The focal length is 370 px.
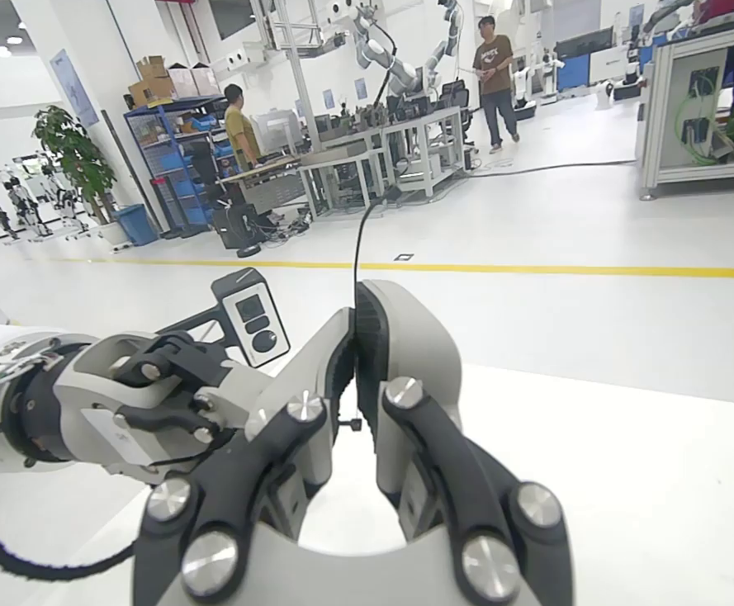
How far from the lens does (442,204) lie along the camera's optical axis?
3.62 metres

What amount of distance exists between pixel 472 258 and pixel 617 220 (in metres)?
0.94

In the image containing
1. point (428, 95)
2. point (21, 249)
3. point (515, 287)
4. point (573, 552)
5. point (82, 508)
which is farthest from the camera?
point (21, 249)

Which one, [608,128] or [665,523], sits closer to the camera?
[665,523]

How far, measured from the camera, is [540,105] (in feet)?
19.64

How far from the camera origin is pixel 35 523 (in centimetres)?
122.0

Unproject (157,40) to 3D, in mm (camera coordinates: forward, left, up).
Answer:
(4109, 2395, 2992)

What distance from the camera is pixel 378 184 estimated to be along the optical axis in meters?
3.89

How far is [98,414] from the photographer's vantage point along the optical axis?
156mm

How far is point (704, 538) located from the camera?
0.28 metres

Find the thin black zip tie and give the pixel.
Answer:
(357, 244)

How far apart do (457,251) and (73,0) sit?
15.456 feet

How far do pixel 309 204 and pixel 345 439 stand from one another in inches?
153.31

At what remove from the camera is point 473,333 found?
1717 mm

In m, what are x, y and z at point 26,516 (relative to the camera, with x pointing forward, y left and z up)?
(1.254, 1.209, -0.755)

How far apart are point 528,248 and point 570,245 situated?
0.23 meters

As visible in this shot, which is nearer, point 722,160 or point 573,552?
point 573,552

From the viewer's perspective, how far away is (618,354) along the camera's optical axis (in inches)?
55.67
